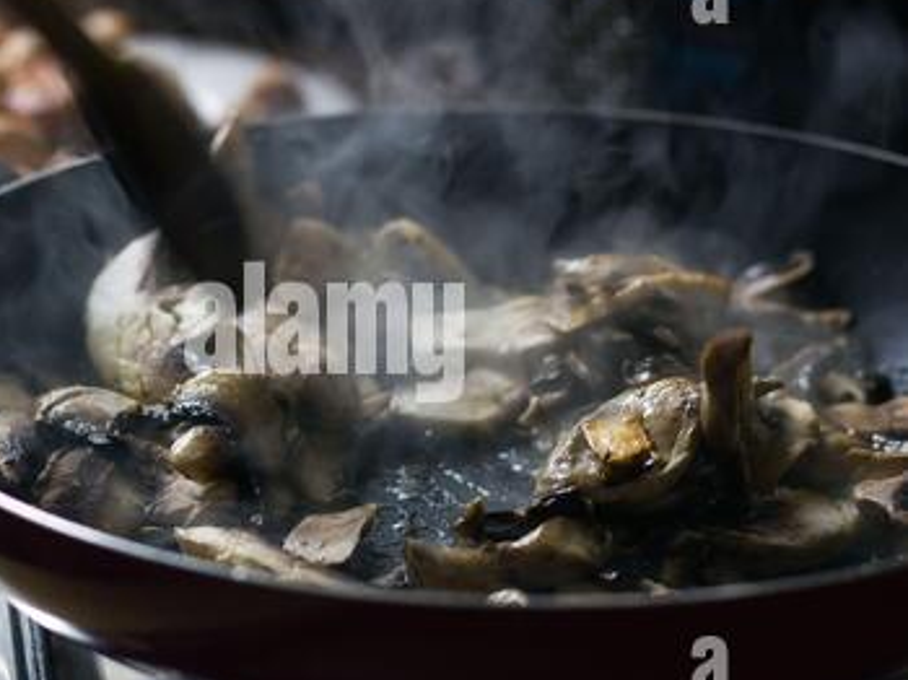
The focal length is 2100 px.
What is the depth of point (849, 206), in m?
0.650
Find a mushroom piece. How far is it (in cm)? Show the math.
Position in the image: (514, 561)
Endpoints: (411, 572), (608, 551)
Apparent size = √((608 - 411)² + (572 - 551)²) = 198 px
Physical size ≈ 4.5 cm
Depth = focal length · physical size / apparent size = 2100 · 4.5 / 198 = 47.7 cm
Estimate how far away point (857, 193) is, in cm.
64.6
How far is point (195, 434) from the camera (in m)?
0.511
